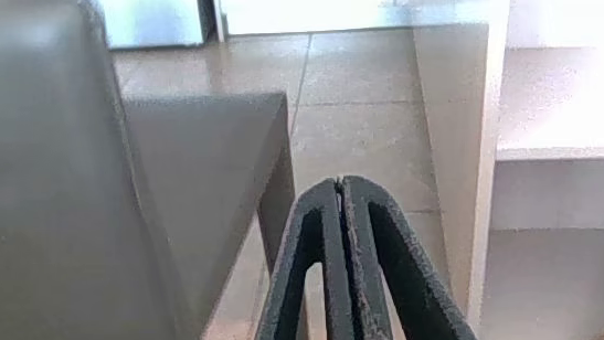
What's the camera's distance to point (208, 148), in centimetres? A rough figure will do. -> 66
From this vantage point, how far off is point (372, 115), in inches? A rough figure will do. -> 80
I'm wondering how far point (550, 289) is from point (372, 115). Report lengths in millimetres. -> 975
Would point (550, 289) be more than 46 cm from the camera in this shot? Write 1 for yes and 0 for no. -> 1
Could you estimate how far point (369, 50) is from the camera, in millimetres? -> 2442
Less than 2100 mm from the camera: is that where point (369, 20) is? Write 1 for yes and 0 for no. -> 0
